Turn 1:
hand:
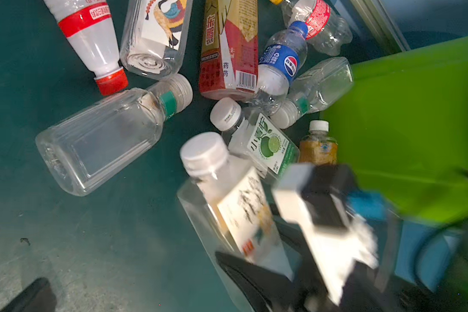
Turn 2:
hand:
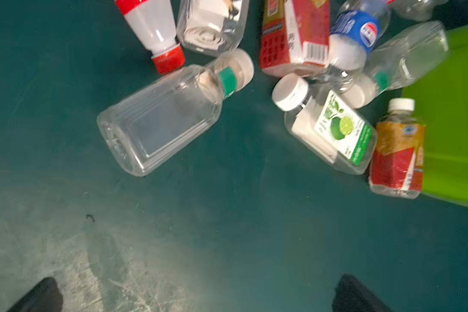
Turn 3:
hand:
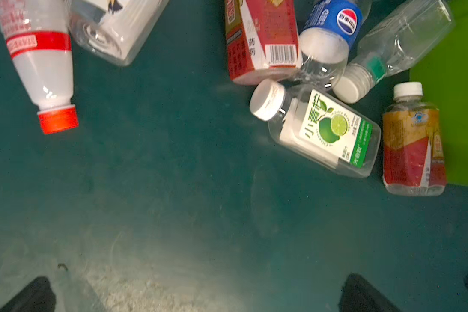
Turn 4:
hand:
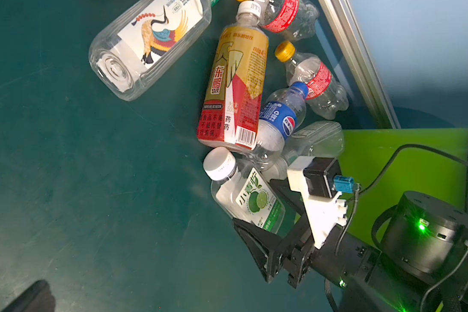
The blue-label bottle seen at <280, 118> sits 32.2 cm from the gripper's fingertips.
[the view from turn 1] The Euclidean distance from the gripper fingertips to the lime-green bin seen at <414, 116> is 43.8 cm.
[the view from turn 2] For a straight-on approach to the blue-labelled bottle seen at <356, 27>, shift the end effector 19.3 cm right and 2.1 cm up.
